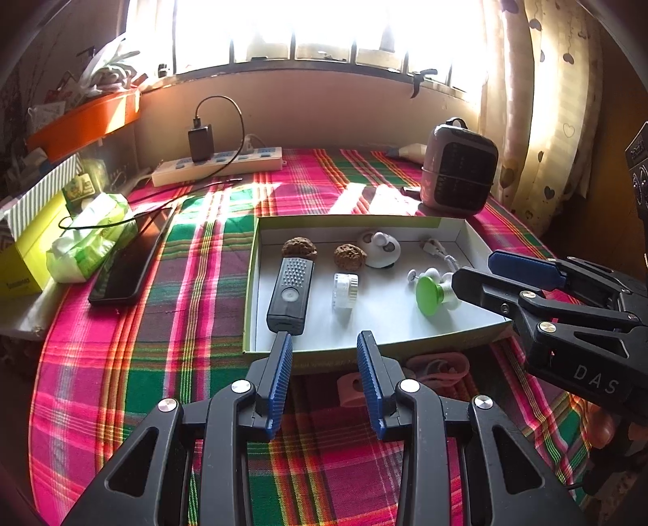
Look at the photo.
depth to the spot at pixel 359,161: 48.1 centimetres
farther of the spot at pixel 505,372 and the spot at pixel 226,81: The spot at pixel 226,81
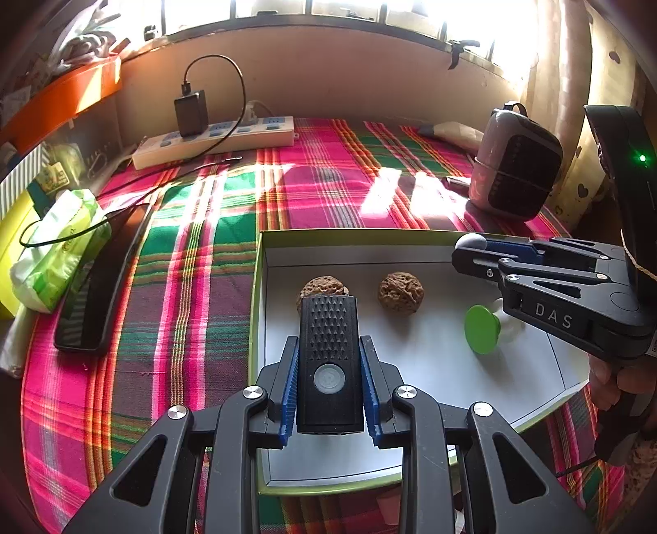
depth to the spot at pixel 497,279: 12.8 centimetres
farther of the spot at pixel 418,98 and the spot at pixel 254,201: The spot at pixel 418,98
